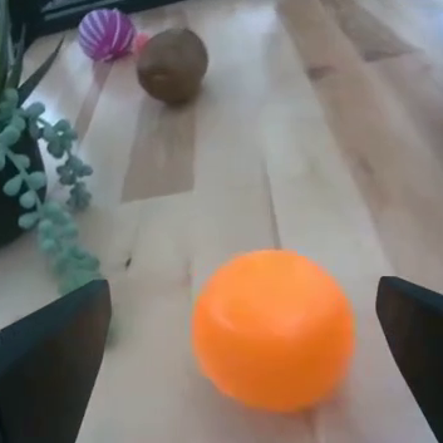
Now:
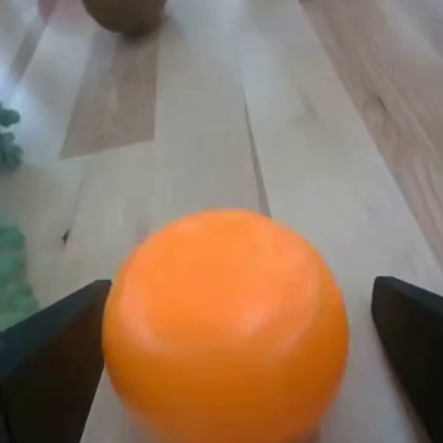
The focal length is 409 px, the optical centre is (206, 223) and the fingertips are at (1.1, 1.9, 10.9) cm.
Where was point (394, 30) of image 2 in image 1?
[381, 108]
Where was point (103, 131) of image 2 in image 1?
[153, 181]
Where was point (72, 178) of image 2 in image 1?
[131, 218]
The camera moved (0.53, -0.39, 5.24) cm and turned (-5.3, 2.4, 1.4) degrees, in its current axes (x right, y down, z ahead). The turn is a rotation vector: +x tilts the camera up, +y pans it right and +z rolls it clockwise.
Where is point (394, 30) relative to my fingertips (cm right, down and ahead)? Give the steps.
Same point in image 1: (381, 108)
Lens distortion: small
Corrected for the turn = (381, 108) rotated by (5.3, -2.4, -1.4) degrees = (363, 64)
Shift in y = 64 - 30 = 34 px
Pixels from centre = 64 - 223 = -159 px
Depth = (focal length * move down - pixels from centre * move ahead) / shift = (409 * (-0.39) - (-159) * 5.24) / 34 = (-159.51 - (-833.16)) / 34 = 673.65 / 34 = 19.8 cm
Right of the camera = (x - centre x) * depth / focal length = (394 - 206) * 19.8 / 409 = 9.1 cm
Down from the camera = (y - centre y) * depth / focal length = (30 - 223) * 19.8 / 409 = -9.3 cm
From the fingertips = (right, down, depth) - fingertips = (9.1, -9.3, 19.8) - (1.1, 1.9, 10.9) = (8.0, -11.2, 8.9) cm
Would the fingertips close on that exact spot? no
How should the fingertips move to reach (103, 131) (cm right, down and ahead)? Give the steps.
Same point in image 1: (153, 181)
Lens distortion: small
Corrected for the turn = (153, 181) rotated by (5.3, -2.4, -1.4) degrees = (133, 143)
Shift in x = 133 - 103 = 30 px
Pixels from centre = 133 - 206 = -73 px
Depth = (focal length * move right - pixels from centre * move ahead) / shift = (409 * 0.53 - (-73) * 5.24) / 30 = (216.77 - (-382.52)) / 30 = 599.29 / 30 = 20.0 cm
Right of the camera = (x - centre x) * depth / focal length = (103 - 206) * 20.0 / 409 = -5.0 cm
Down from the camera = (y - centre y) * depth / focal length = (131 - 223) * 20.0 / 409 = -4.5 cm
From the fingertips = (right, down, depth) - fingertips = (-5.0, -4.5, 20.0) - (1.1, 1.9, 10.9) = (-6.1, -6.4, 9.1) cm
Would the fingertips close on that exact spot? no
